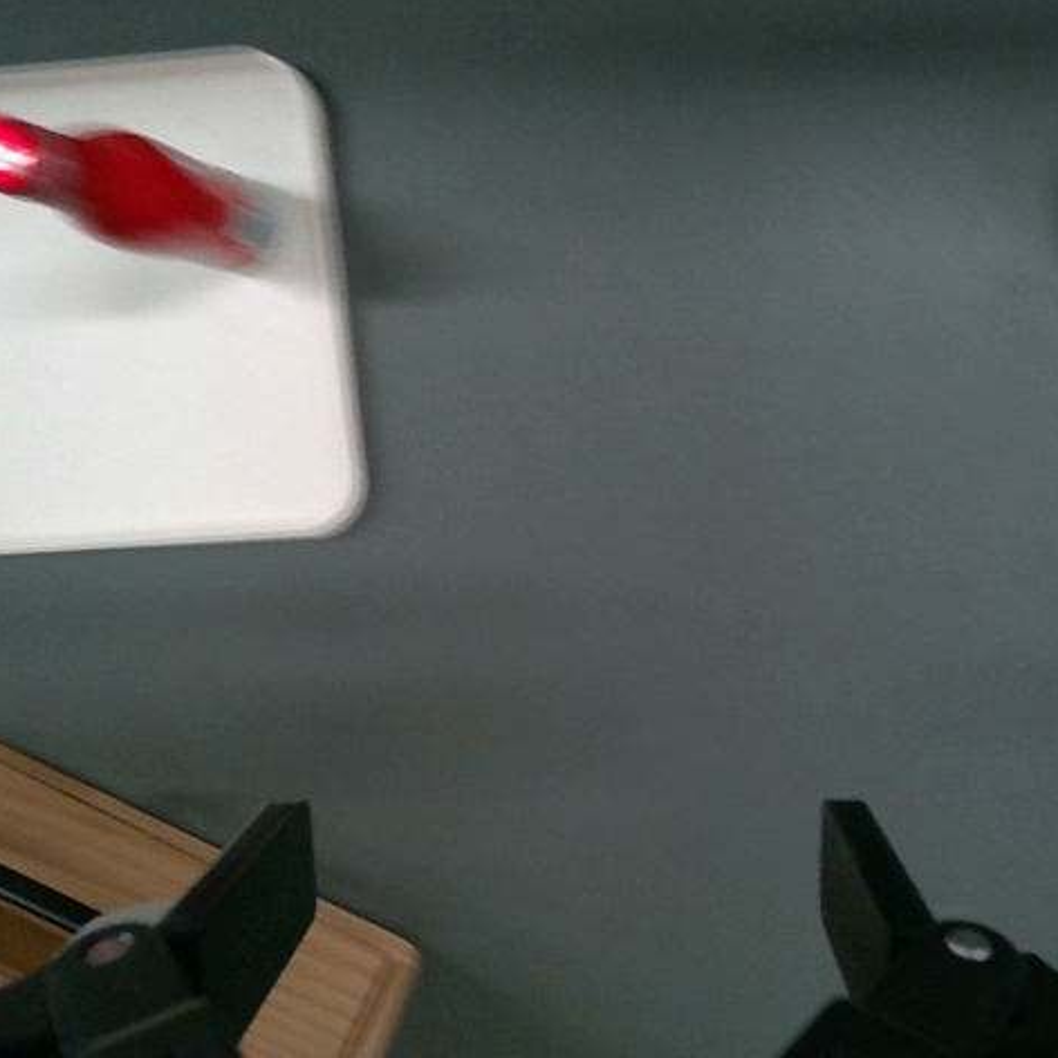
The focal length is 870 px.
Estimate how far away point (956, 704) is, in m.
0.53
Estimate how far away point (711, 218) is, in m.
0.47
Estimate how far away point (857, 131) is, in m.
0.47
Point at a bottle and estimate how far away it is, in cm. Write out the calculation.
Pixel: (149, 200)
Endpoints: (89, 232), (132, 133)
Apparent size = sqrt((132 - 89)^2 + (232 - 133)^2) = 108 px
Physical size: about 4.7 cm
Distance from the camera = focal length * physical size / apparent size = 870 * 4.7 / 108 = 37.9 cm
